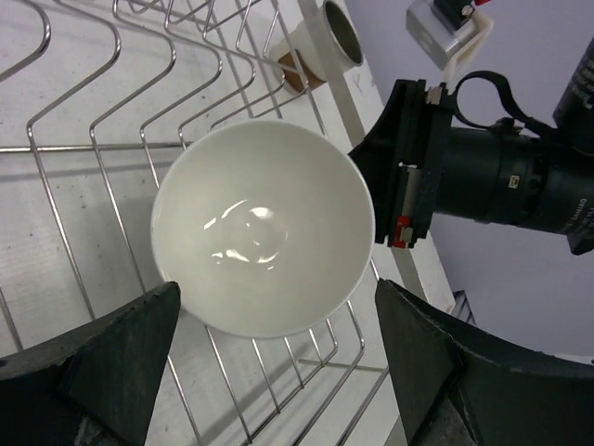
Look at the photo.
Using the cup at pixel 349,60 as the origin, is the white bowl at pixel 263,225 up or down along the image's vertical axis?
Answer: Down
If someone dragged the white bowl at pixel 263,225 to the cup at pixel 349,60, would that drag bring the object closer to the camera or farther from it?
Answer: Farther
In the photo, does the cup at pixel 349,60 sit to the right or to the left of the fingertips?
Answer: Right
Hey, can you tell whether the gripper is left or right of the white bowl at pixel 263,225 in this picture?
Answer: Right
